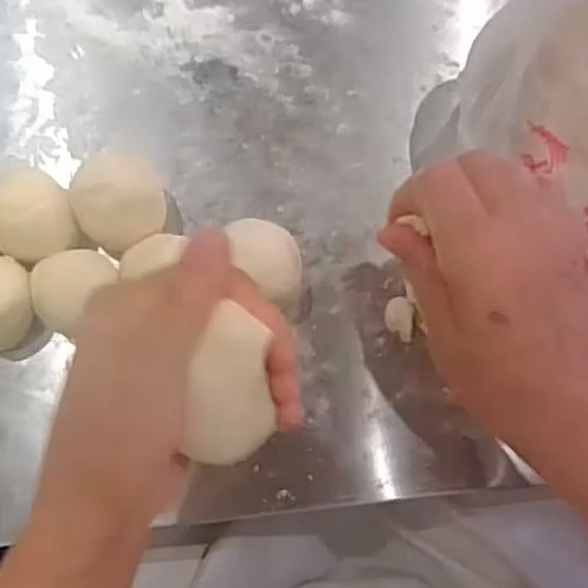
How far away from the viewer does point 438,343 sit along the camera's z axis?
0.327 meters

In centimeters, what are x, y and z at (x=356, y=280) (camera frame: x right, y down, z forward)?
(3.6, -0.5, 45.2)

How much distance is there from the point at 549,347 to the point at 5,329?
28.3 centimetres

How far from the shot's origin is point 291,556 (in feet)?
1.723

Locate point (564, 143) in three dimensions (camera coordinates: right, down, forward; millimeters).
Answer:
(142, -77, 423)

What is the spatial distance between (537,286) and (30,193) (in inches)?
10.39

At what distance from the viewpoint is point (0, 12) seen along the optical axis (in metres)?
0.474

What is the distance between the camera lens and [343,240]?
0.455 meters

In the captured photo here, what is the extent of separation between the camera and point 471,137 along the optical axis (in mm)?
414

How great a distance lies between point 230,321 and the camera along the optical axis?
10.50 inches

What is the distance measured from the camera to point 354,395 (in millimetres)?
440

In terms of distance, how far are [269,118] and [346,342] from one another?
0.482ft

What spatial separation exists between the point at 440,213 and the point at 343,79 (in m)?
0.189

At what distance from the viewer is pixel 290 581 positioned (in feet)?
1.721

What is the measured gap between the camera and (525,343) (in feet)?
0.993

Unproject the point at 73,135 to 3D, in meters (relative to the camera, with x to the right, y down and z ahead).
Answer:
(-0.140, -0.097, 0.468)
